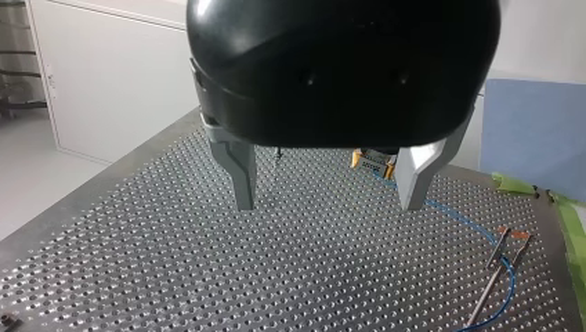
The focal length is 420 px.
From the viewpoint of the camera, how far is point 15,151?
206.4cm

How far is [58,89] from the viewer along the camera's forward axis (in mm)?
1860

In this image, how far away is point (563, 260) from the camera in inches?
27.73

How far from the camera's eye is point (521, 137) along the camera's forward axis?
0.96 metres

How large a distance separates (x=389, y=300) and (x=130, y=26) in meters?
1.44

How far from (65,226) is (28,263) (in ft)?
0.26

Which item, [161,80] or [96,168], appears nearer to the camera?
[161,80]

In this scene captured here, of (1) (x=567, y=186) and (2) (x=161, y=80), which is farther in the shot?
(2) (x=161, y=80)

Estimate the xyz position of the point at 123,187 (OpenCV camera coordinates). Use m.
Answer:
(-0.295, 0.014, 0.715)

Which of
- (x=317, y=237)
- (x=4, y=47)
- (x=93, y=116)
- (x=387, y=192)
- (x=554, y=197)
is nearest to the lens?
(x=317, y=237)

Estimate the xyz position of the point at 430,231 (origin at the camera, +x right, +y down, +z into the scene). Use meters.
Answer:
(0.228, 0.090, 0.724)

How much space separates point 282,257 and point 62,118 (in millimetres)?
1744

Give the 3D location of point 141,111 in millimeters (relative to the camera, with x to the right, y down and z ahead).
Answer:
(-653, -283, 1762)

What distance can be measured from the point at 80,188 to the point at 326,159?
0.47m

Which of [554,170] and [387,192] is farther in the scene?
[554,170]

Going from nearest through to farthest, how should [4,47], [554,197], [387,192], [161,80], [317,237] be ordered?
[317,237] < [387,192] < [554,197] < [161,80] < [4,47]

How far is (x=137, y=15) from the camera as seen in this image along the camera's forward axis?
1.53 metres

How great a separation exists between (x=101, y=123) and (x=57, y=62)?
0.981ft

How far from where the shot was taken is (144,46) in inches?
62.52

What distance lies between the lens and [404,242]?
688mm

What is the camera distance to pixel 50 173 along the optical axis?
195.5 cm

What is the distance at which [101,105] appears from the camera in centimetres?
182.5

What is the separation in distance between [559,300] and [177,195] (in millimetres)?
617
